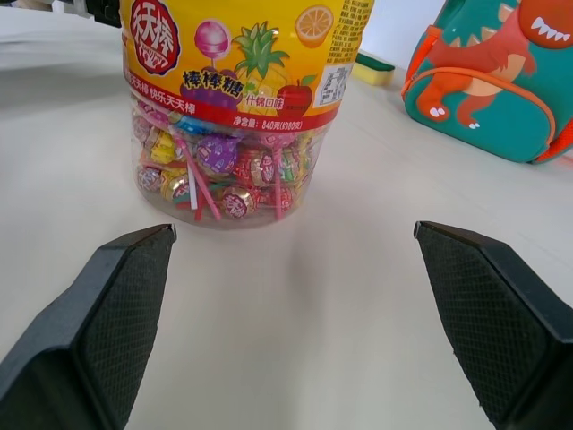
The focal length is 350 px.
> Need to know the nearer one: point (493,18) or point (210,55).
Point (210,55)
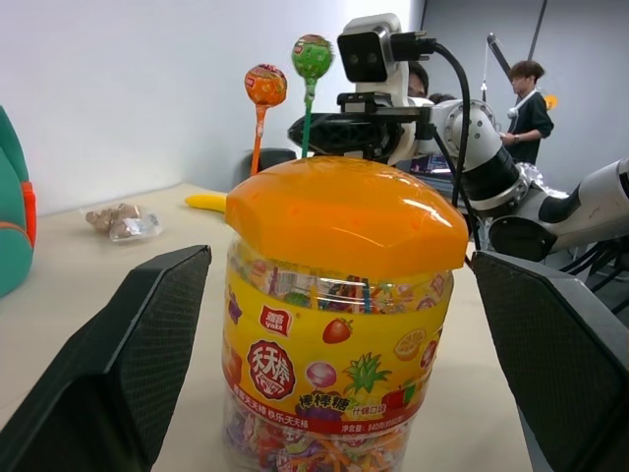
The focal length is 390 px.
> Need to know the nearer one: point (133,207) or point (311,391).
Point (311,391)
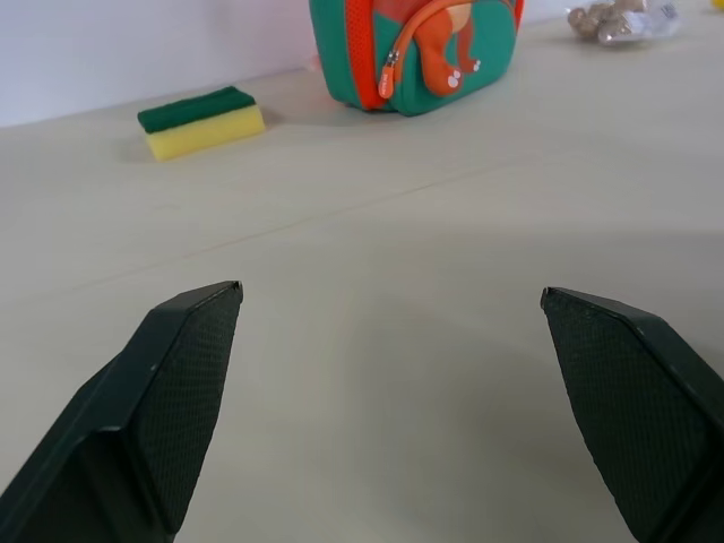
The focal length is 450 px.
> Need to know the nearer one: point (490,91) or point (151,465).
Point (151,465)
